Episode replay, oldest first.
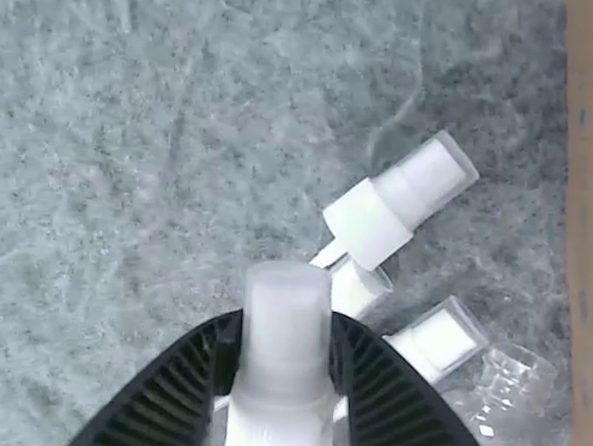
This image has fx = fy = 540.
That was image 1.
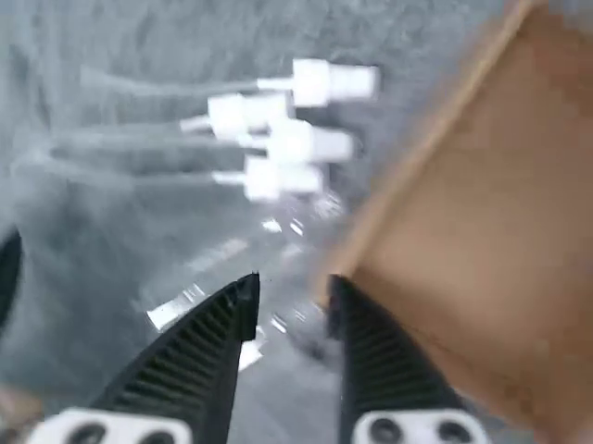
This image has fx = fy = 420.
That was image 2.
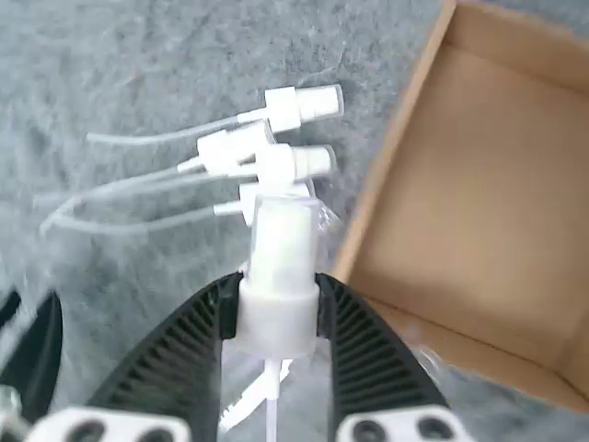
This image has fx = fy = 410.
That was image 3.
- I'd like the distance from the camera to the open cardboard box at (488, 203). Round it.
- around 11 inches
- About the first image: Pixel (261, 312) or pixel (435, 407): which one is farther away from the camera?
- pixel (261, 312)
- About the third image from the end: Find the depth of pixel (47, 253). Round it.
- around 9 inches
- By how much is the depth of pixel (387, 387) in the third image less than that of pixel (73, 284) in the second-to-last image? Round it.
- 6 inches
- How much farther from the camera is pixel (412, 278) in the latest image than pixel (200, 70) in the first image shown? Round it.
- 3 inches
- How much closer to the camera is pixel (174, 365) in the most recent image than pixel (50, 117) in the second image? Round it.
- 5 inches
